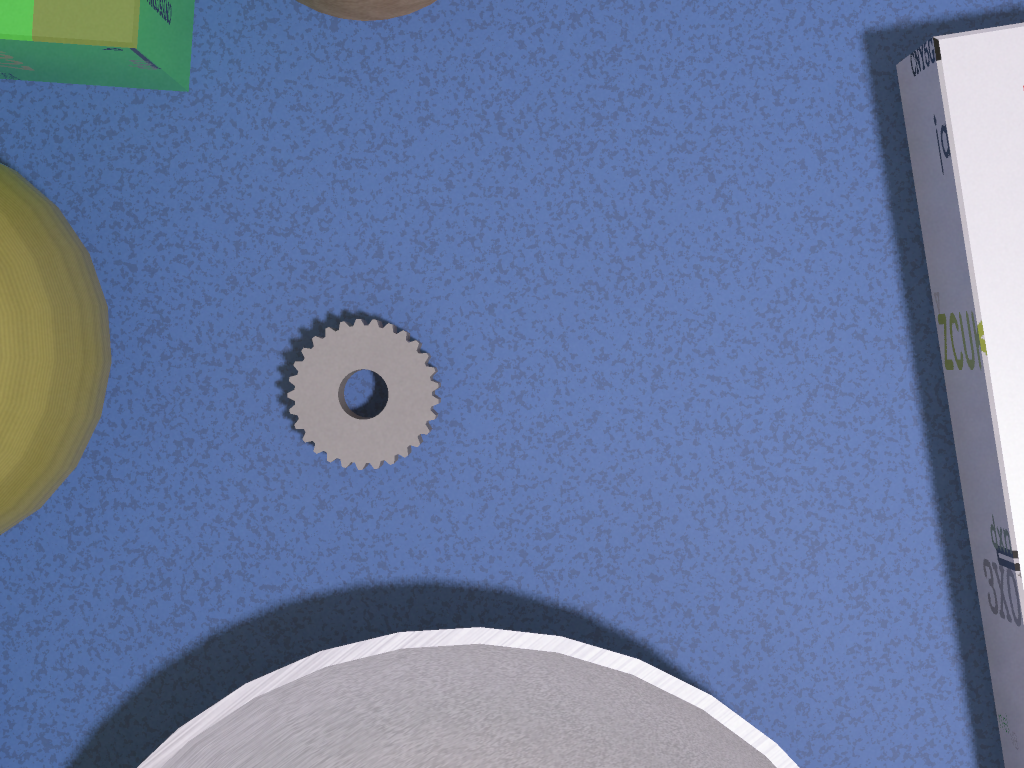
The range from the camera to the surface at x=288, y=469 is 407 mm.
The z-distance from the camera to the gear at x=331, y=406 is 393 mm.
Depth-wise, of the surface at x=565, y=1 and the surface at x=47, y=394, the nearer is the surface at x=47, y=394.
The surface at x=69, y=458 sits 365 mm from the camera.
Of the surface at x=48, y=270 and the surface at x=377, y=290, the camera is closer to the surface at x=48, y=270.
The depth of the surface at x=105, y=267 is 407 mm.
